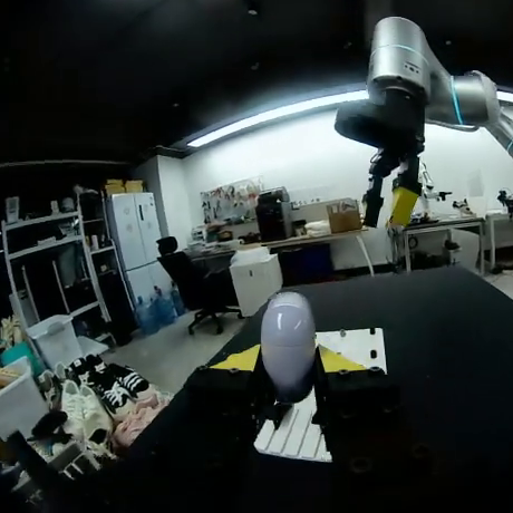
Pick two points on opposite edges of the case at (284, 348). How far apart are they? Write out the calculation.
Real span ≈ 2.2 cm
Opposite edges: (260, 348), (315, 348)
Apparent span = 315 - 260 = 55 px
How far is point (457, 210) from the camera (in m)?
2.17
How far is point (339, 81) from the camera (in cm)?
232.4
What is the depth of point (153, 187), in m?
3.25
